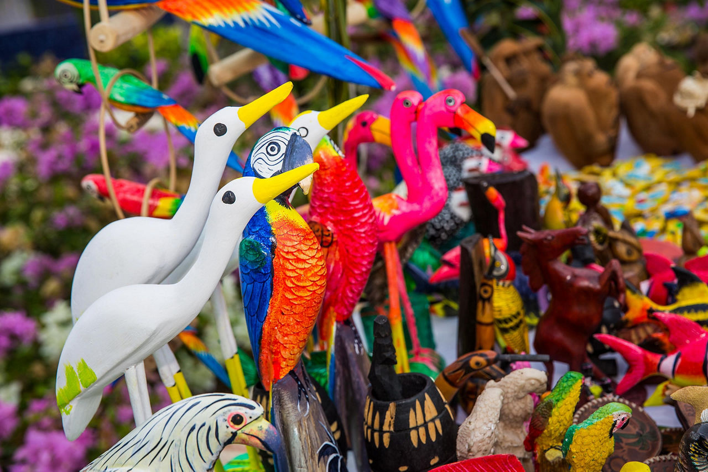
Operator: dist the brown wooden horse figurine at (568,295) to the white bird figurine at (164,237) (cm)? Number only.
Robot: 32.7
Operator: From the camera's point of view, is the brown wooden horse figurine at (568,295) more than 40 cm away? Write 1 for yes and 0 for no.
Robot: 1
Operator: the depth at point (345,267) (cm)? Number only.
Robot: 72.3
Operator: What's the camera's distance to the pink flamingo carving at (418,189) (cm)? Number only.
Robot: 79.3
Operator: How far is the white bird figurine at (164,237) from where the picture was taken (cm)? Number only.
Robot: 65.1
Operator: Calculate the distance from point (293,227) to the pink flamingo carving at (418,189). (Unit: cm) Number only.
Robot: 18.0
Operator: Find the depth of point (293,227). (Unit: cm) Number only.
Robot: 64.3
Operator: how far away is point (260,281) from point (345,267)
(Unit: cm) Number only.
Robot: 9.6
